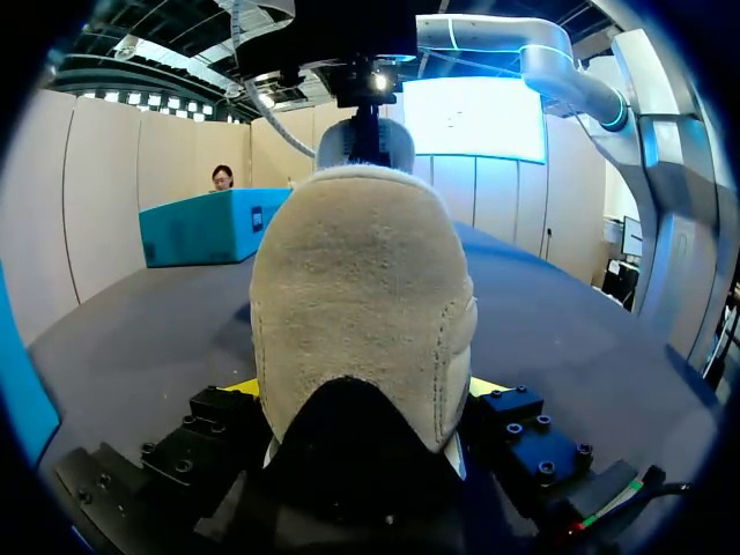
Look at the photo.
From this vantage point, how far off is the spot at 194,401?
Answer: ~6.7 cm
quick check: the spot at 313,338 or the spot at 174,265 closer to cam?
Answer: The spot at 313,338
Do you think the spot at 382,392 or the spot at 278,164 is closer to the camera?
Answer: The spot at 382,392
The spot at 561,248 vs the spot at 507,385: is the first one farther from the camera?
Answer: Yes
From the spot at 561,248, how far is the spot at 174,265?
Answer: ~282.9 cm
